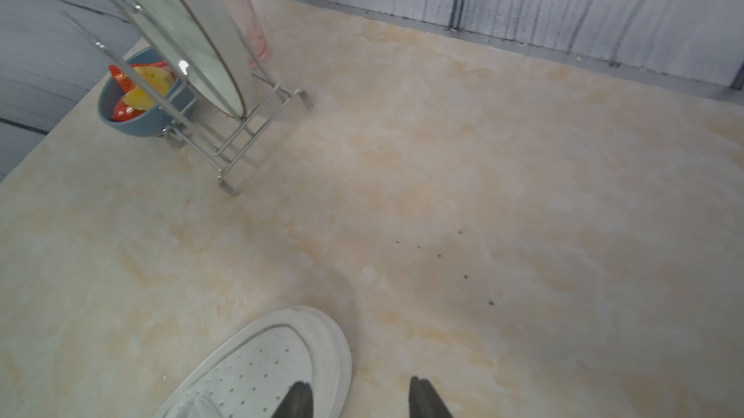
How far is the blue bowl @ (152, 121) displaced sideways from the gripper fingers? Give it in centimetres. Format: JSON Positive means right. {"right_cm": -23.0}
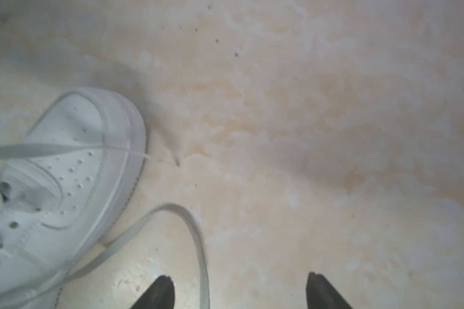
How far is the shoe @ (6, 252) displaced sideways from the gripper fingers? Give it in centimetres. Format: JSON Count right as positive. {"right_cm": -13.9}
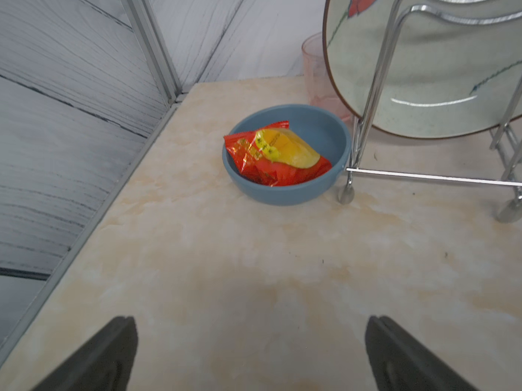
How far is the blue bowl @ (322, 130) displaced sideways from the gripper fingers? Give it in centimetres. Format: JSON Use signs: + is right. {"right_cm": 7.8}
